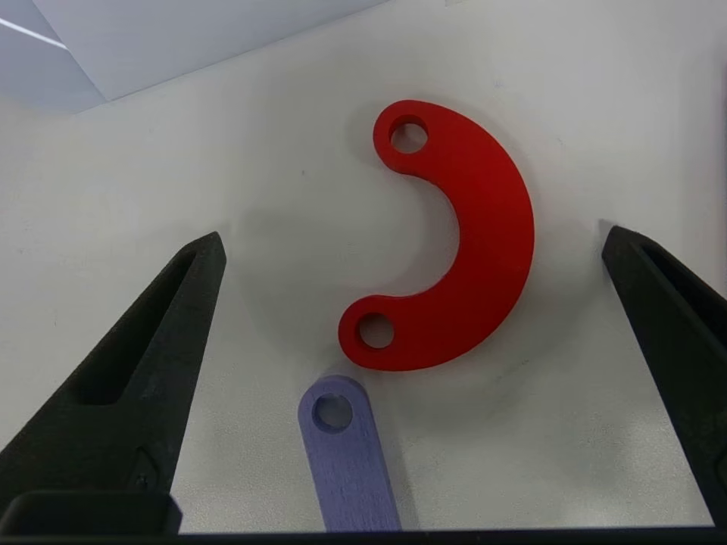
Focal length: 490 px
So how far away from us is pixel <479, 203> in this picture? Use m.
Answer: Roughly 0.121 metres.
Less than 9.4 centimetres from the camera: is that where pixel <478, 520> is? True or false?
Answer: False.
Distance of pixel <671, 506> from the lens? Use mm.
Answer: Roughly 119 millimetres.
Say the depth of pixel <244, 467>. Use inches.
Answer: Roughly 5.2 inches.
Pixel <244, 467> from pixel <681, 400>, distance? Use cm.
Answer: Roughly 10.4 centimetres.
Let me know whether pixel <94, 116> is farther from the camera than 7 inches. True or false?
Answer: False.
